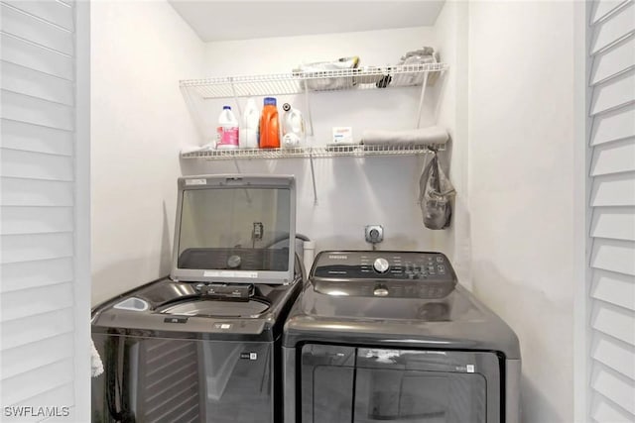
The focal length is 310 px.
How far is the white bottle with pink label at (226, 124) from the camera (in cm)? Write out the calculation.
Edge pixels: (228, 105), (228, 148)
True size: about 25.3 cm
Apparent size = 148 - 105 = 43 px
Distance from the camera = focal length * true size / apparent size = 310 * 25.3 / 43 = 182.4 cm
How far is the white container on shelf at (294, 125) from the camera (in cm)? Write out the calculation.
Edge pixels: (288, 103), (288, 148)
True size: about 26.5 cm
Apparent size = 148 - 103 = 45 px
Distance from the camera = focal length * true size / apparent size = 310 * 26.5 / 45 = 182.6 cm
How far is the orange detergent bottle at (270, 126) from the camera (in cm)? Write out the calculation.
Edge pixels: (269, 96), (269, 149)
True size: about 30.7 cm
Apparent size = 149 - 96 = 53 px
Distance from the camera = focal length * true size / apparent size = 310 * 30.7 / 53 = 179.6 cm
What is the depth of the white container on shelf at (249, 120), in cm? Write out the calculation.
Edge pixels: (250, 97), (248, 148)
True size: about 30.1 cm
Apparent size = sqrt((250 - 248)^2 + (148 - 97)^2) = 51 px
Distance from the camera = focal length * true size / apparent size = 310 * 30.1 / 51 = 183.0 cm
